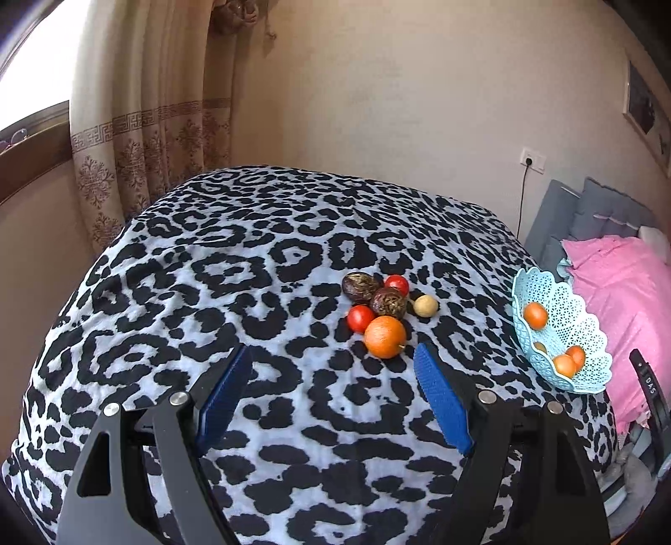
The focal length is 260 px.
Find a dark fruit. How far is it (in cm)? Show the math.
Pixel: (360, 286)
Edges: (349, 298), (368, 274)
Size in pixels = sqrt((368 - 349)**2 + (298 - 274)**2) = 31 px
Physical size ~ 3.4 cm
Distance from the camera = focal length * physical size / size in pixels = 260 * 3.4 / 31 = 28.5 cm
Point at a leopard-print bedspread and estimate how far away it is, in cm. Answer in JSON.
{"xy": [334, 449], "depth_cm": 16.2}
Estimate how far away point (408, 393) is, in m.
0.210
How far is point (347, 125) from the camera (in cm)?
106.6
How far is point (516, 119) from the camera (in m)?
0.862
